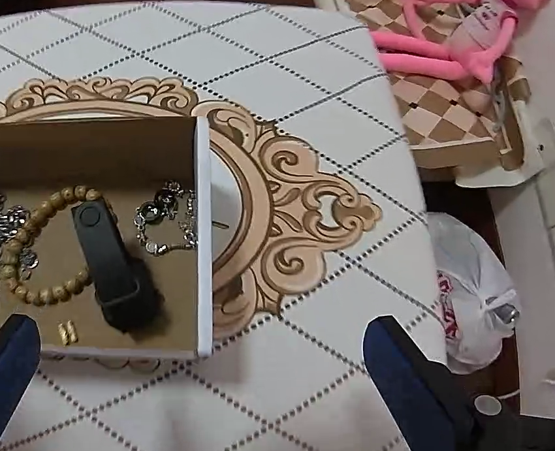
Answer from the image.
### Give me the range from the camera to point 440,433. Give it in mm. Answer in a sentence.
From the lens, point 440,433 is about 76 millimetres away.

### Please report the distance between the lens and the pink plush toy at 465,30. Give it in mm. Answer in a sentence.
The range from the camera to the pink plush toy at 465,30 is 610 millimetres.

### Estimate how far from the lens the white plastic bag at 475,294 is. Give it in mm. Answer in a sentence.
From where the picture was taken, the white plastic bag at 475,294 is about 578 millimetres away.

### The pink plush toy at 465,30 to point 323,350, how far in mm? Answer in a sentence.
The real-world distance between the pink plush toy at 465,30 and point 323,350 is approximately 644 millimetres.

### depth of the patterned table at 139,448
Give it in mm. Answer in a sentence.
From the lens, the patterned table at 139,448 is about 198 millimetres away.

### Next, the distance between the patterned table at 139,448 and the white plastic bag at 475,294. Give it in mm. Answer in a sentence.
The Euclidean distance from the patterned table at 139,448 to the white plastic bag at 475,294 measures 546 millimetres.

